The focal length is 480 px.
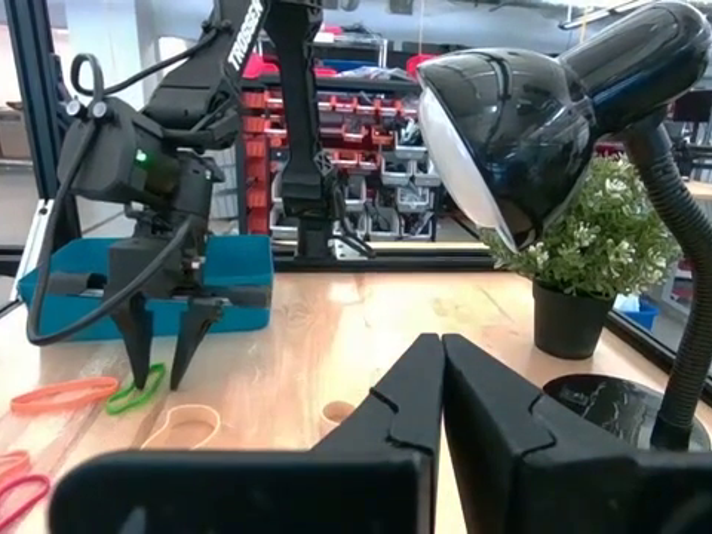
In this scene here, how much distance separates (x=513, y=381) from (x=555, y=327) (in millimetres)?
451

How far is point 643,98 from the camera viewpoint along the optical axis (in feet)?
0.825

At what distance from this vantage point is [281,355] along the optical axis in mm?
499

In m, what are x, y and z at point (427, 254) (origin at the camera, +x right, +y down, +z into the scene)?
(0.121, -0.021, 0.798)

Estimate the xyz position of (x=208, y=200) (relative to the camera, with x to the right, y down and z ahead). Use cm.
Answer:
(-13.2, -5.9, 44.2)

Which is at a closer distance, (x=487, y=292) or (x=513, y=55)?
(x=513, y=55)

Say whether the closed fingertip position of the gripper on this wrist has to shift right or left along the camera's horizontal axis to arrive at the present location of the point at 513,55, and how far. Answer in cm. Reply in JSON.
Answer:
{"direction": "right", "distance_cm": 7.2}

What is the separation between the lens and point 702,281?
0.949 ft

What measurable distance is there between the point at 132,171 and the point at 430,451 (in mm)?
371

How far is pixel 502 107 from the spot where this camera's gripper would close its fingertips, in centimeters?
19.1

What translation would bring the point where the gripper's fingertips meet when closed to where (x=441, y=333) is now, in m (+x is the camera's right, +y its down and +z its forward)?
(0.082, 0.058, 0.449)

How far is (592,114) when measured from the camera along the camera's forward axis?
0.256 meters

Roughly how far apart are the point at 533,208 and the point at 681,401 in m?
0.187

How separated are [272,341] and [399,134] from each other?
1.881 m

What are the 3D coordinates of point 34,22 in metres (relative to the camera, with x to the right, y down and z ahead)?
(-0.401, -0.305, 0.629)

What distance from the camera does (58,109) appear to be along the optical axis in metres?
0.650

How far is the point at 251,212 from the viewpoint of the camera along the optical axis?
2.606 metres

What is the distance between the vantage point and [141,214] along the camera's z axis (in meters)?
0.423

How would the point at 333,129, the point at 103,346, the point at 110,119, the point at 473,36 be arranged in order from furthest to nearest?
1. the point at 473,36
2. the point at 333,129
3. the point at 103,346
4. the point at 110,119

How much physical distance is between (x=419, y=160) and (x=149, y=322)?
1.961m

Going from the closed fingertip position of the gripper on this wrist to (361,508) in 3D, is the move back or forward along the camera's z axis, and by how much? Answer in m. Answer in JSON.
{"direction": "back", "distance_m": 0.072}

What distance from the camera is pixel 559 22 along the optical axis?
4.505 metres

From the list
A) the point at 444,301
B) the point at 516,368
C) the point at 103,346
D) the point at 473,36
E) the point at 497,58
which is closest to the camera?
the point at 497,58

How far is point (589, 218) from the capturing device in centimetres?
42.2

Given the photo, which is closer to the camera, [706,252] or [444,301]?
[706,252]

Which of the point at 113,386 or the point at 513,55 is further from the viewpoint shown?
the point at 113,386

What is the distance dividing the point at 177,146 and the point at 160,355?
21.0 cm
